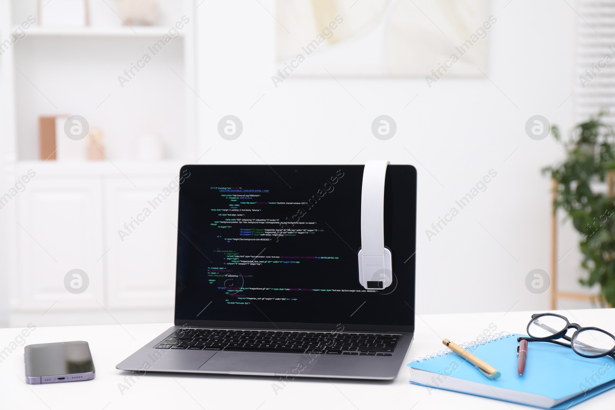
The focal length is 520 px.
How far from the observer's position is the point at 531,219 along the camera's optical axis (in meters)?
2.95

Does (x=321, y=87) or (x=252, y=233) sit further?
(x=321, y=87)

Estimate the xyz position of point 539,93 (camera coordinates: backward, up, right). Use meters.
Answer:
(-2.91, 0.62, 1.29)

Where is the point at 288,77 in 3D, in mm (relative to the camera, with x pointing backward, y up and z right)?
(-2803, 685, -102)

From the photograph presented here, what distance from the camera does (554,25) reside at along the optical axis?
288cm

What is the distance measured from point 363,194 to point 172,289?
2.38 meters

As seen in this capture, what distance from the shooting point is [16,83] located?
2.99m

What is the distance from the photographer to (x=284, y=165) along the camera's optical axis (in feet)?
3.40

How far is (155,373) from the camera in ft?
2.58

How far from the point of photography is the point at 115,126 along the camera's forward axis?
309 cm

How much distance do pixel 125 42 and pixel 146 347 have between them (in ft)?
8.52

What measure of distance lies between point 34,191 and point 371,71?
75.0 inches

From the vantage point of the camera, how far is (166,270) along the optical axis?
9.48ft

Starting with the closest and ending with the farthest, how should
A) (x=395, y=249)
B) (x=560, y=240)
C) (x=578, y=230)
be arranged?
(x=395, y=249) → (x=578, y=230) → (x=560, y=240)

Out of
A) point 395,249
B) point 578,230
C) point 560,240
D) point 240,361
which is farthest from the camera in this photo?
point 560,240

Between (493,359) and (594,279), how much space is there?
1993mm

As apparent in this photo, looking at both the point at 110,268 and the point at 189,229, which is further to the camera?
the point at 110,268

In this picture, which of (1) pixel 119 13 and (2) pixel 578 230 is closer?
(2) pixel 578 230

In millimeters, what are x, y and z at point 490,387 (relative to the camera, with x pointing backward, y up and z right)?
(-691, -242, 242)

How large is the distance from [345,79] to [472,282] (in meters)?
1.33

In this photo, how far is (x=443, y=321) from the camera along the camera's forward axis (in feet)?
3.51

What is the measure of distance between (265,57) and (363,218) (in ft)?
7.10

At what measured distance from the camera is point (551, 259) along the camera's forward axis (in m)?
2.89
